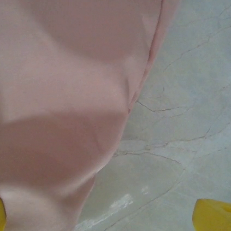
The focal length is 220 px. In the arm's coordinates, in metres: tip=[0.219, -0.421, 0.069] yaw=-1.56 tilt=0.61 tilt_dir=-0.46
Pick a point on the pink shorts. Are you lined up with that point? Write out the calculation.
Pink shorts: at (35, 107)
Spot straight below the gripper: (80, 193)
Error right in the picture ≈ -0.026 m
Error up in the picture ≈ 0.050 m
Picture right, in the arm's axes = (cos(yaw), sin(yaw)) = (cos(-1.56), sin(-1.56)) = (0.011, -1.000)
Picture up, in the arm's axes = (-sin(yaw), cos(yaw)) = (1.000, 0.011)
Move = error right × picture right + error up × picture up = -0.026 × (0.011, -1.000) + 0.050 × (1.000, 0.011) = (0.050, 0.027) m
Goal = tip + move = (0.219, -0.421) + (0.050, 0.027) = (0.269, -0.394) m
Length of the move = √(0.050² + 0.027²) = 0.057 m
Lined up (within 0.02 m)? 0.057 ≥ 0.02, so no
